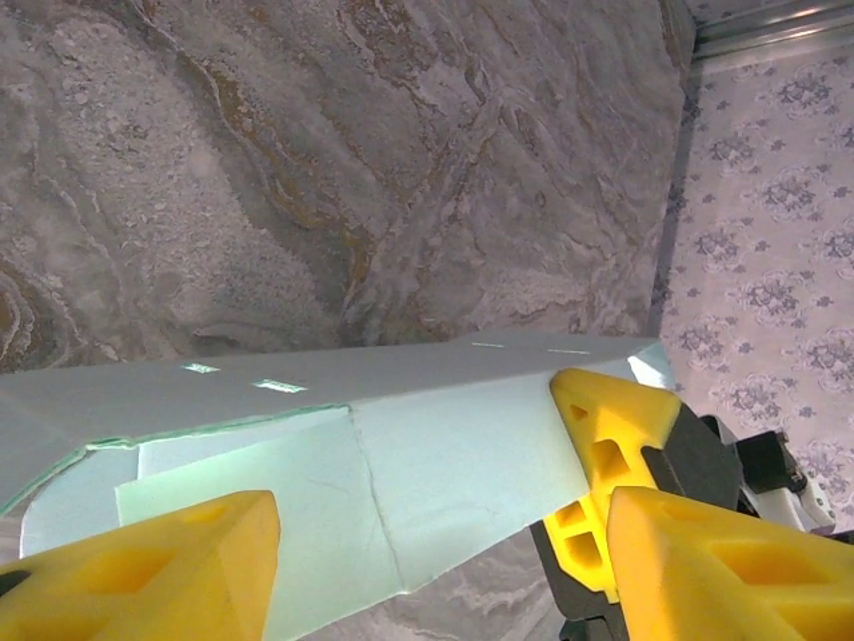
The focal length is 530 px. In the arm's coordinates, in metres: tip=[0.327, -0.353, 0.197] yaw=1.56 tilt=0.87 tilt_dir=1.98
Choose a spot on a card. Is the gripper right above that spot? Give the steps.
Card: at (441, 456)
Where the gripper would land: (372, 487)
Gap right in the picture ≈ 0.021 m
Gap up in the picture ≈ 0.001 m
Picture right, in the arm's axes = (cos(yaw), sin(yaw)) = (cos(1.56), sin(1.56)) = (0.011, 1.000)
Picture up, in the arm's axes = (-sin(yaw), cos(yaw)) = (-1.000, 0.011)
Move = gap right * picture right + gap up * picture up = 0.021 * (0.011, 1.000) + 0.001 * (-1.000, 0.011) = (-0.001, 0.021) m
New position = tip + move = (0.327, -0.353) + (-0.001, 0.021) = (0.326, -0.332) m
Distance to move = sqrt((-0.001)^2 + 0.021^2) = 0.021 m
Lined up (within 0.02 m)? 0.021 >= 0.02, so no
